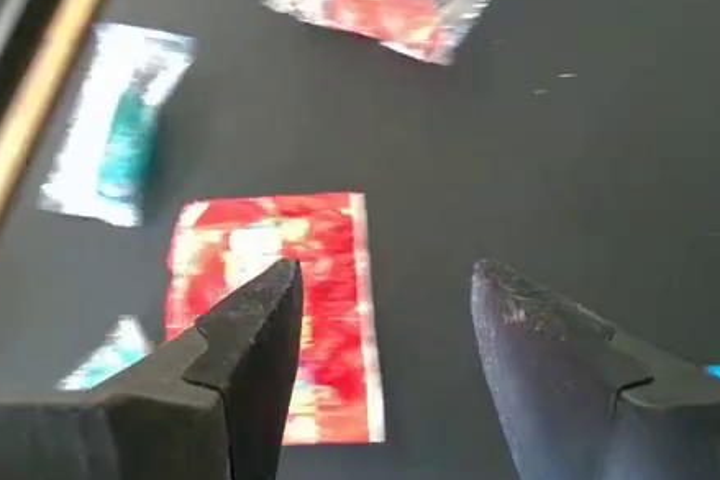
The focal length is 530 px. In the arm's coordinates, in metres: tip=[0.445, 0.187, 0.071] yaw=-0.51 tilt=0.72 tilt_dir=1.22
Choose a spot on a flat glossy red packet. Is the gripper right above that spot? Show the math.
Flat glossy red packet: at (333, 303)
Where the gripper would land: (407, 328)
Error right in the picture ≈ -0.025 m
Error up in the picture ≈ 0.009 m
Picture right, in the arm's axes = (cos(yaw), sin(yaw)) = (cos(-0.51), sin(-0.51)) = (0.873, -0.488)
Picture up, in the arm's axes = (-sin(yaw), cos(yaw)) = (0.488, 0.873)
Move = error right * picture right + error up * picture up = -0.025 * (0.873, -0.488) + 0.009 * (0.488, 0.873) = (-0.017, 0.020) m
New position = tip + move = (0.445, 0.187) + (-0.017, 0.020) = (0.428, 0.207) m
Length of the move = sqrt((-0.017)^2 + 0.020^2) = 0.026 m
Lined up (within 0.02 m)? 0.026 >= 0.02, so no
